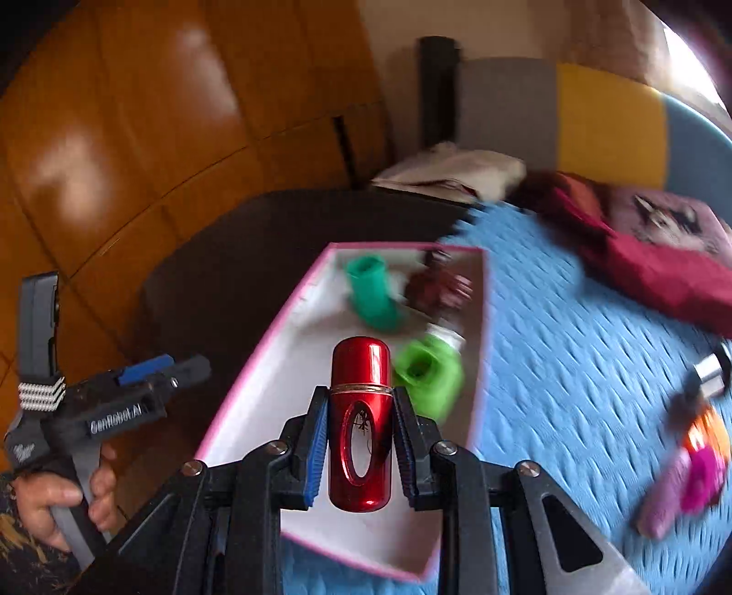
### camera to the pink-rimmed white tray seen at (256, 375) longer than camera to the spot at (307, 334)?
no

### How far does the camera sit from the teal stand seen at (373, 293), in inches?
Looks like 10.0 inches.

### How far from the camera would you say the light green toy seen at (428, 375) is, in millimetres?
About 180 millimetres from the camera.

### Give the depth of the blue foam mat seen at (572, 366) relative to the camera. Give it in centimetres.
Estimated at 19.0 centimetres.

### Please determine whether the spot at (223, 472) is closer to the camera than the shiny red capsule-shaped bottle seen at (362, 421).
yes

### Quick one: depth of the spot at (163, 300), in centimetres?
Around 50.5 centimetres.

